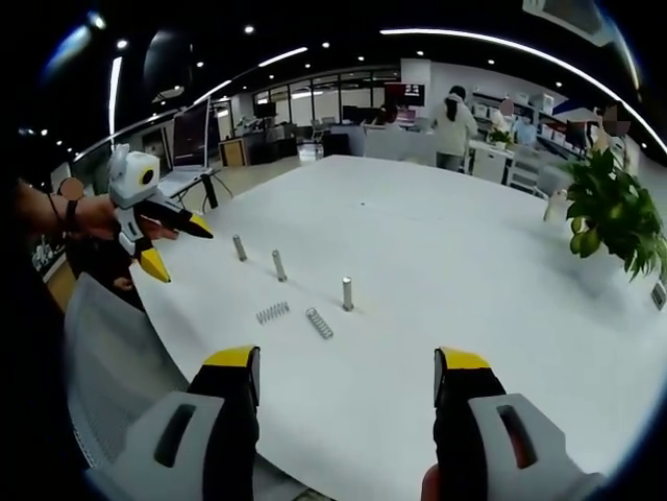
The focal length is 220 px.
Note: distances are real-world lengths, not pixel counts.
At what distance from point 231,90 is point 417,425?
715.8cm

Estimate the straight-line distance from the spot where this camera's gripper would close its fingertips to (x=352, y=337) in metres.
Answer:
0.164

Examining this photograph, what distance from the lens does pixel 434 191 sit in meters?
0.708

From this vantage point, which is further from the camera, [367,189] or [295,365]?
[367,189]

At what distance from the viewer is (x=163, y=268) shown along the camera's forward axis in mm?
194

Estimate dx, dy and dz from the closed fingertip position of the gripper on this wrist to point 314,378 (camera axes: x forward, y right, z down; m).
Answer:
(0.109, -0.038, 0.086)

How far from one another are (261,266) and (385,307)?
0.248 metres

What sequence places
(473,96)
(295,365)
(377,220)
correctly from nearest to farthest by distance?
(295,365), (377,220), (473,96)

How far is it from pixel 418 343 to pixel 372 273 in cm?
15.2

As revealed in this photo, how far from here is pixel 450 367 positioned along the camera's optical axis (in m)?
0.074

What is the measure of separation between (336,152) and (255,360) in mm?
4981

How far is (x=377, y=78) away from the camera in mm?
4415

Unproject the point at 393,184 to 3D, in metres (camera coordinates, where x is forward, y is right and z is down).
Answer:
(0.762, 0.186, -0.258)

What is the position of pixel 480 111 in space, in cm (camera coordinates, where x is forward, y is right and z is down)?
(349.1, 315.5, -327.6)

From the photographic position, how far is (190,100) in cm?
388.4

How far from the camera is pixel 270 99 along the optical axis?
4932mm

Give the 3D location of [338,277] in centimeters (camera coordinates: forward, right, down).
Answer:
(38.0, -0.7, 3.8)

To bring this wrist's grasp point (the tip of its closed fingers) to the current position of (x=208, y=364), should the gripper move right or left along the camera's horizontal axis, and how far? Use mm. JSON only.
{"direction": "left", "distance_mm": 63}

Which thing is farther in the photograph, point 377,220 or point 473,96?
point 473,96

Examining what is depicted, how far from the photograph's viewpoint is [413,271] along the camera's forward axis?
38.1 cm

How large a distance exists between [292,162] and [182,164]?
423.8 centimetres

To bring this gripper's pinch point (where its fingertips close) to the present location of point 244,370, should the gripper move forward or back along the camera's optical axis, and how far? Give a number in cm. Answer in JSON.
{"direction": "back", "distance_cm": 4.7}

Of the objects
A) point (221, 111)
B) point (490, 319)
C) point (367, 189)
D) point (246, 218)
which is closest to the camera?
point (490, 319)

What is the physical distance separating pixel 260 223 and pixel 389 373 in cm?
48.2

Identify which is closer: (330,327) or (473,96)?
(330,327)

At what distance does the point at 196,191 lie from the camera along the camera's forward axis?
3388 millimetres

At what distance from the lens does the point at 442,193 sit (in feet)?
2.268
